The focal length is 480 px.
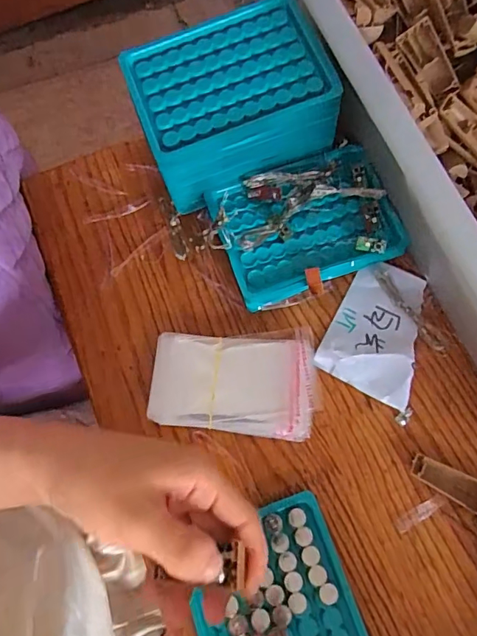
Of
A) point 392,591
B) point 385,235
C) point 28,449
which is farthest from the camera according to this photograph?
point 385,235

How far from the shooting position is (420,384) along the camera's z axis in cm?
33.6

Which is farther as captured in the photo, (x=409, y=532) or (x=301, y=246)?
(x=301, y=246)

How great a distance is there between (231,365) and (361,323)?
10.2 centimetres

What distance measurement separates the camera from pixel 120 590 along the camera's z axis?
0.355 metres

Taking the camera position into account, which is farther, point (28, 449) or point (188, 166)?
point (188, 166)

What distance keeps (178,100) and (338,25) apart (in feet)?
0.368

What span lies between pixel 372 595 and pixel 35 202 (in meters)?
0.382

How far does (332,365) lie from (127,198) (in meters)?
0.212

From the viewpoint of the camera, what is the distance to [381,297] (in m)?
0.357

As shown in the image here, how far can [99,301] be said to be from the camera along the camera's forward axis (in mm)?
372

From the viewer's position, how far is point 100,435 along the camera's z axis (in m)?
0.247

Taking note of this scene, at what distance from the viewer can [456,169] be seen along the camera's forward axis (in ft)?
0.991

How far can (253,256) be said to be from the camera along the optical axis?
351 millimetres

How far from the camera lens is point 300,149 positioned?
0.350m

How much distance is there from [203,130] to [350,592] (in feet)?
1.015

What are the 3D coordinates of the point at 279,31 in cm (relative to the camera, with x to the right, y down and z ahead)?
(2.8, -19.8, 32.2)

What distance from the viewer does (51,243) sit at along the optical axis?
0.387 meters

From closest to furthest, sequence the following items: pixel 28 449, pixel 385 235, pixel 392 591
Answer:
pixel 28 449 < pixel 392 591 < pixel 385 235

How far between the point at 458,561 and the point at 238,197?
28.8 centimetres

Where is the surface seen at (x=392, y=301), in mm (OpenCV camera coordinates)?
(115, -13, 353)

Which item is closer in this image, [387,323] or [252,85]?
[252,85]

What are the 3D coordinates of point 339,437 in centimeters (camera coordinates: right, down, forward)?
(7.0, 8.2, 33.2)
